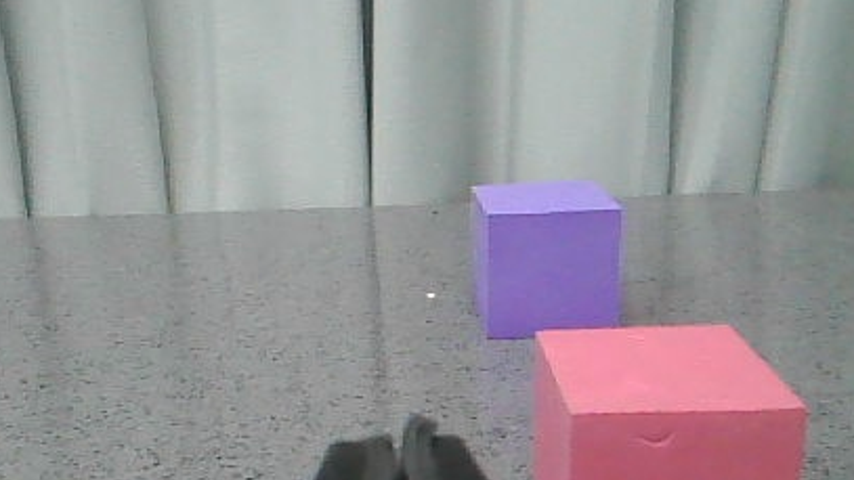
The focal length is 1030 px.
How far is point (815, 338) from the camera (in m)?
0.462
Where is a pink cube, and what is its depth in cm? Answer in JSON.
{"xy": [668, 468], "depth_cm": 26.2}
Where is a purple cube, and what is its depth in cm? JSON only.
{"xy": [548, 258], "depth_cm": 46.2}
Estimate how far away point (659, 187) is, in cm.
73.4
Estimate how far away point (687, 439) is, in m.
0.259
